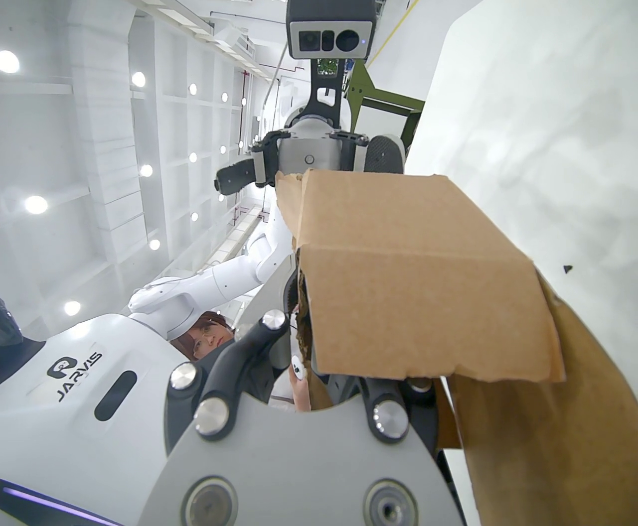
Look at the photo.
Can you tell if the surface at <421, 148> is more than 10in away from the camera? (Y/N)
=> Y
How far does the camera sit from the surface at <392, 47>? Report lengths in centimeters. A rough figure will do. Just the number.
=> 283
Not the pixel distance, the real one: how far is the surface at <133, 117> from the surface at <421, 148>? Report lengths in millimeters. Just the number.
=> 5347
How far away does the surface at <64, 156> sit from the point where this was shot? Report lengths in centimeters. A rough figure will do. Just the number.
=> 319
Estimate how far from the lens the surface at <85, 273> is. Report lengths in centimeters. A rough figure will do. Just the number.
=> 365
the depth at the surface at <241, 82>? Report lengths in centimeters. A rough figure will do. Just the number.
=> 621
